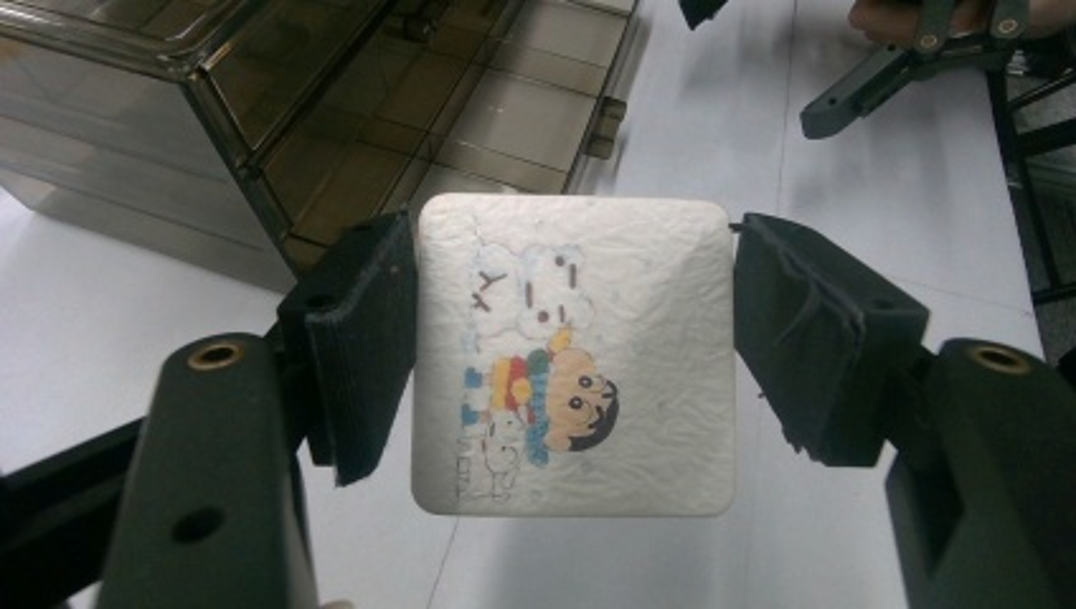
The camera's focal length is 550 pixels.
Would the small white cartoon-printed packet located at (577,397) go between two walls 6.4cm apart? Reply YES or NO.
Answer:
YES
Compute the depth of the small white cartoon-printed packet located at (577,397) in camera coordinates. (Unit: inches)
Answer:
Close to 3.5in.
